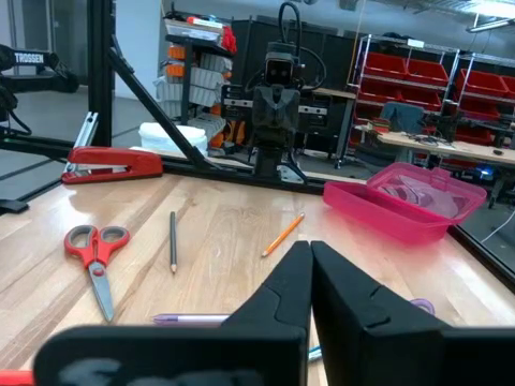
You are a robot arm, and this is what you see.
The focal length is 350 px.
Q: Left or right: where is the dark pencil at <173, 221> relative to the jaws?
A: Left
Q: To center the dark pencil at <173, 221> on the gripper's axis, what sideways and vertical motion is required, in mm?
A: Left by 164 mm and down by 168 mm
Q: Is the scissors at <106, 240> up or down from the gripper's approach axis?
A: Down
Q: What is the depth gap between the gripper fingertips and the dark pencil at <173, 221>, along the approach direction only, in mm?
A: 384 mm
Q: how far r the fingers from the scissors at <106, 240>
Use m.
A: 0.413 m
